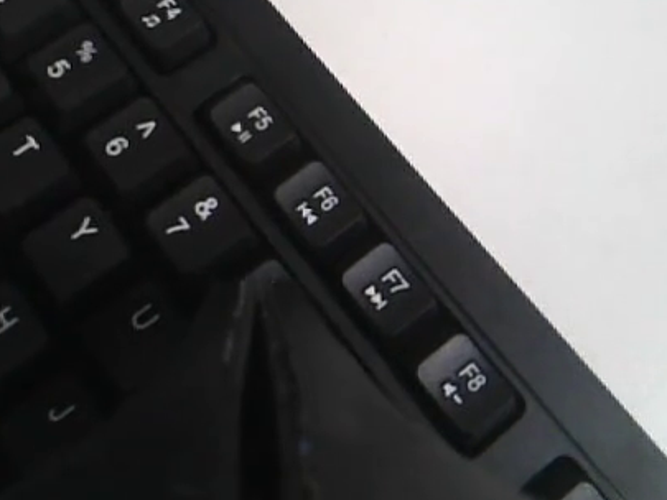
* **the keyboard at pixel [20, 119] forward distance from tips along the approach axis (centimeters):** 4.0
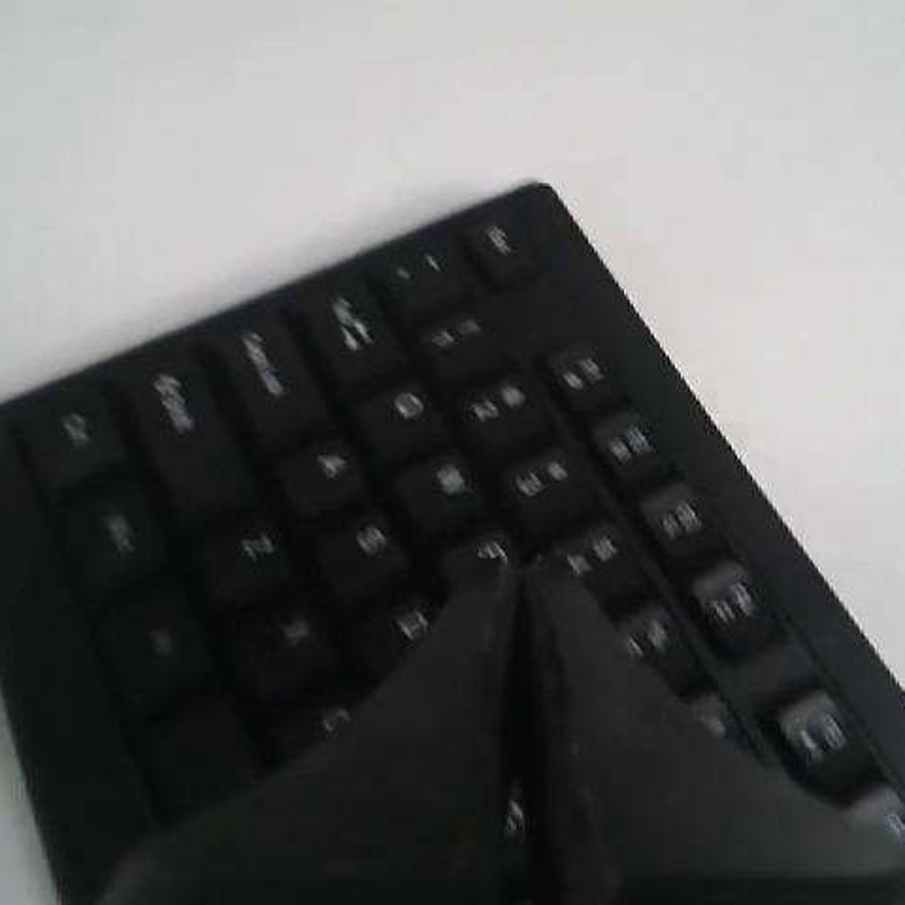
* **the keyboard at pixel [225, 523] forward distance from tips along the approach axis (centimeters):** 5.9
